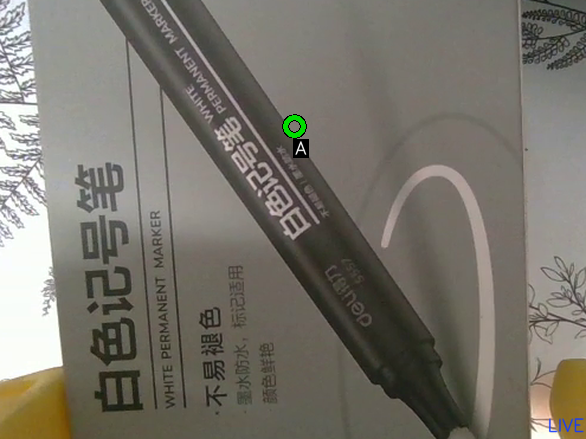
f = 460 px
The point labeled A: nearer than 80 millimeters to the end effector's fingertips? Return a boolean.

true

